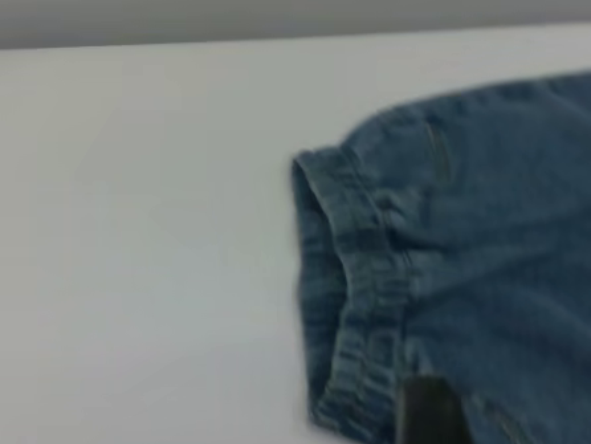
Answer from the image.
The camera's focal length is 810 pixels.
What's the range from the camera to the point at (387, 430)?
Maybe 45.0 cm.
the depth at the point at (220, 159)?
Roughly 58.5 cm from the viewpoint.
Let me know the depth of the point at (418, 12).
About 72.8 cm from the camera.
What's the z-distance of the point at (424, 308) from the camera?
Depth: 49.2 cm.
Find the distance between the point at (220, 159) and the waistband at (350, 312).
I get 16.3 cm.
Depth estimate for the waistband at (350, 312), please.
It's roughly 49.1 cm from the lens.
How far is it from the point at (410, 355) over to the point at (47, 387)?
Somewhere around 21.2 cm.
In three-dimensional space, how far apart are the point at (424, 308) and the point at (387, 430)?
Looks like 8.1 cm.
